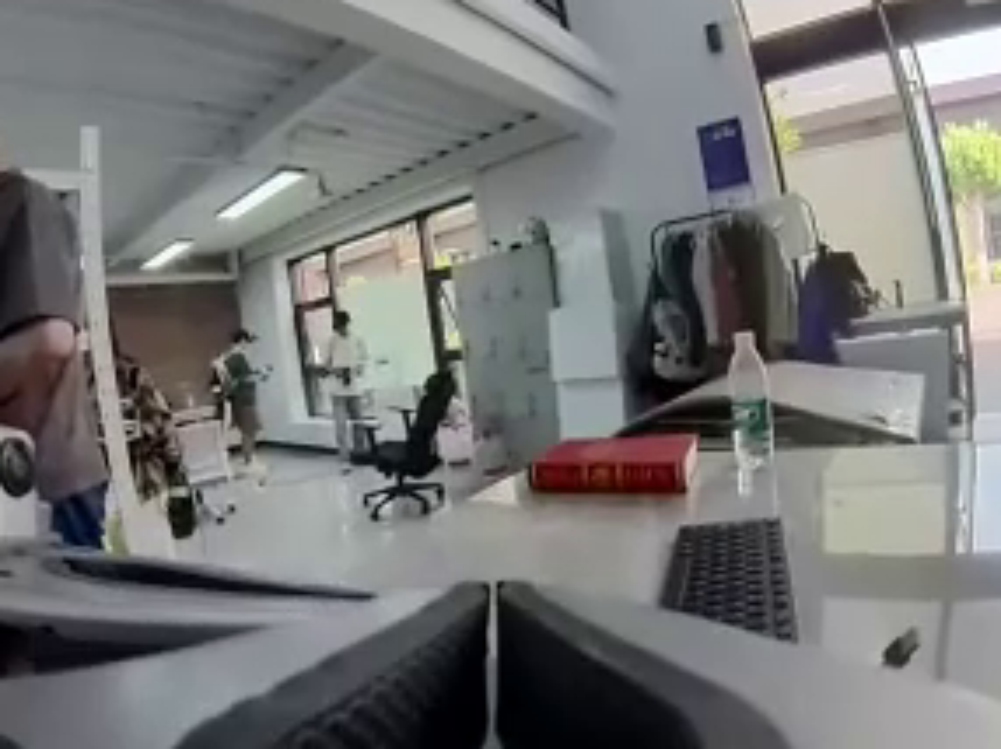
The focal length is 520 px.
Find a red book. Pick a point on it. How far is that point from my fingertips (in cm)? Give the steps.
Where the fingertips would meet: pixel (455, 569), depth ≈ 10.7 cm
Red book: pixel (617, 460), depth ≈ 86.2 cm
Ahead = object depth - fingertip depth = 86.2 - 10.7 = 75.5 cm
Right of the fingertips ≈ 22.7 cm
Down from the fingertips ≈ 18.3 cm
Total distance = √(ahead² + right² + down²) = √(75.5² + 22.7² + 18.3²) = 80.9 cm
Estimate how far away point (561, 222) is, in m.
3.790
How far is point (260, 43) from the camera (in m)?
2.503
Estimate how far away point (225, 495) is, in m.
4.532
